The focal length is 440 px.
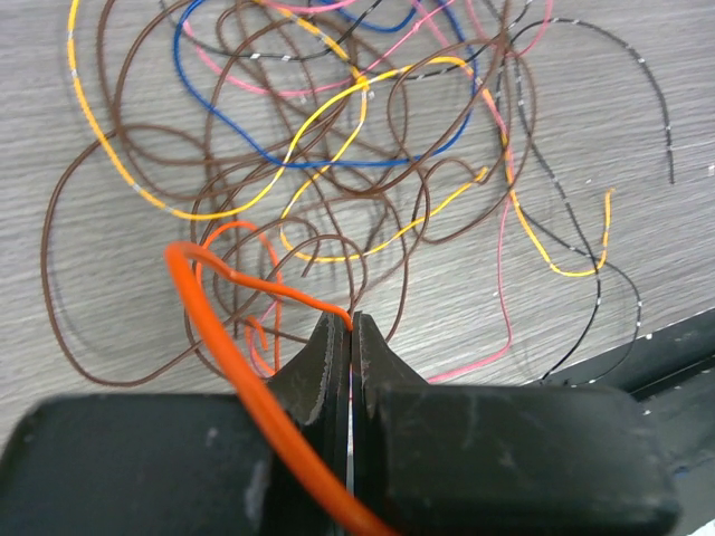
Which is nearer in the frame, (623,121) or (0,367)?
(0,367)

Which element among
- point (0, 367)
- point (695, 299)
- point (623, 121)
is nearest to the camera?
point (0, 367)

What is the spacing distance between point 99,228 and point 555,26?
26.0 cm

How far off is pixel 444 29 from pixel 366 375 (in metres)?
0.204

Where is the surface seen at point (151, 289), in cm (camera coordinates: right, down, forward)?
(-8.8, 0.8, 18.5)

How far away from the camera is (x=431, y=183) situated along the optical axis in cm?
22.7

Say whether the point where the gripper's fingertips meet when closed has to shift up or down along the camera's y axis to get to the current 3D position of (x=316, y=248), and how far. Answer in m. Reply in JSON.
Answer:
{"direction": "up", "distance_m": 0.029}

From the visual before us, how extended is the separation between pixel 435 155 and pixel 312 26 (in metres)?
0.085

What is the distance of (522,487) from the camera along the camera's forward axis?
0.099 ft

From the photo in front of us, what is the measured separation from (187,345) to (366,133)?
0.129 metres

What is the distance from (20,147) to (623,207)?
314 mm

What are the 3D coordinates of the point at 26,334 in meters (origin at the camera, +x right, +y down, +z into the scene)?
(-0.131, 0.025, 0.171)

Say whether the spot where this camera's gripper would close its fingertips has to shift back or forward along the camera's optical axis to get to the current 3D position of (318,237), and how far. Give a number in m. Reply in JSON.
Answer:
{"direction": "forward", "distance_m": 0.056}

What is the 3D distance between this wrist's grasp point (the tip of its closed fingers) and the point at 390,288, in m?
0.076

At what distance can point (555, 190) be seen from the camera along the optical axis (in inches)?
9.99

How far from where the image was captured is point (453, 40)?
8.93 inches

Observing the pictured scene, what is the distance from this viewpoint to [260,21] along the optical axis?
19.4cm

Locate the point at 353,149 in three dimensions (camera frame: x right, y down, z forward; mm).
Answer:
(-2, -58, 211)

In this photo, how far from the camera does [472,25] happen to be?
230mm

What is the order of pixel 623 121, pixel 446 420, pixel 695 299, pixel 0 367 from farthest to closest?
pixel 695 299 → pixel 623 121 → pixel 0 367 → pixel 446 420

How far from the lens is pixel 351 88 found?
8.23 inches

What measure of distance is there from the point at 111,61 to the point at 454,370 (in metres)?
0.214

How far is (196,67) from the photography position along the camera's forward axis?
0.612ft

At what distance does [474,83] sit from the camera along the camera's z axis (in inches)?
9.14

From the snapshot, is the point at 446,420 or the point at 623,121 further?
the point at 623,121

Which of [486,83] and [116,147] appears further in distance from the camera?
[486,83]

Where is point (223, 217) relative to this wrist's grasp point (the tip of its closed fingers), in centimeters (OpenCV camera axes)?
(-5.6, -4.2, 4.4)
